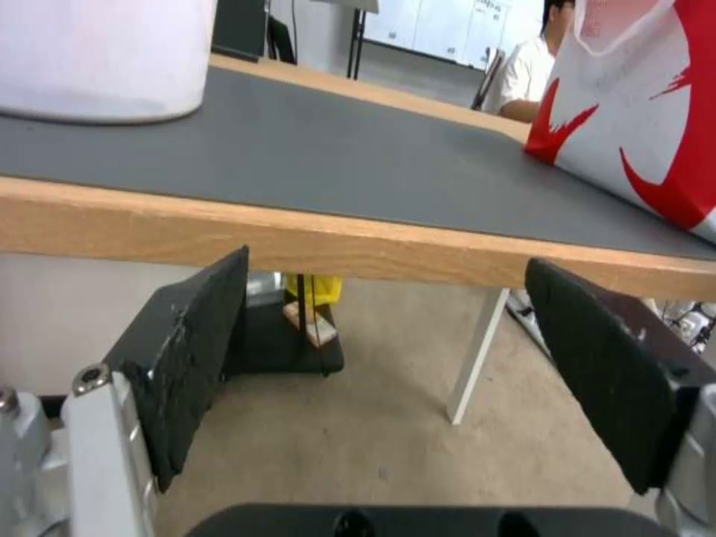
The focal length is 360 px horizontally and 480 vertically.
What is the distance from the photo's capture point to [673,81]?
0.355 metres

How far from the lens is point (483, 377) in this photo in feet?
4.797

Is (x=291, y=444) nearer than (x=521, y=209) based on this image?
No

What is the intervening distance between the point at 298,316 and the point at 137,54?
1.077 m

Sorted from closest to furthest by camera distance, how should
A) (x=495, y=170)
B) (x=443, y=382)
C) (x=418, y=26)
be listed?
(x=495, y=170) → (x=443, y=382) → (x=418, y=26)

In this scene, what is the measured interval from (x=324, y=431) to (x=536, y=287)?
1053 millimetres

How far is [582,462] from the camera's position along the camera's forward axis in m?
1.249

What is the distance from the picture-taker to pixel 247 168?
0.811ft

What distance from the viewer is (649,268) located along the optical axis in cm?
29.5

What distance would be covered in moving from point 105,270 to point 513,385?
1435mm

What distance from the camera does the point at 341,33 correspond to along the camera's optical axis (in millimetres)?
2802

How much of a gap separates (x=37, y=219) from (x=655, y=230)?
1.688ft

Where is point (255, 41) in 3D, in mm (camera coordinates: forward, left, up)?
(643, 183, 308)

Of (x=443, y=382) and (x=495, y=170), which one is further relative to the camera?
(x=443, y=382)

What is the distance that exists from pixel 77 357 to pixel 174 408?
3.605 feet

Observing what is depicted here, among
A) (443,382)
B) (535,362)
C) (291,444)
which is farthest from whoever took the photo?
(535,362)

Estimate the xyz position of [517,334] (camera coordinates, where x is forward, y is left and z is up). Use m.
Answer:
(1.763, -0.785, -0.237)

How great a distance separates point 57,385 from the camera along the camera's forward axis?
0.940m

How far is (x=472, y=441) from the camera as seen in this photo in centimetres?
119.9

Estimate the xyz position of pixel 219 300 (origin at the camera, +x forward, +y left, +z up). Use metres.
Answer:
(0.108, 0.041, -0.007)

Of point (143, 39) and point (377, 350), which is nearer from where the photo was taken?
point (143, 39)

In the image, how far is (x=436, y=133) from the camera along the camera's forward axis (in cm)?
50.6

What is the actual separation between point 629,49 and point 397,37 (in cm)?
262.3
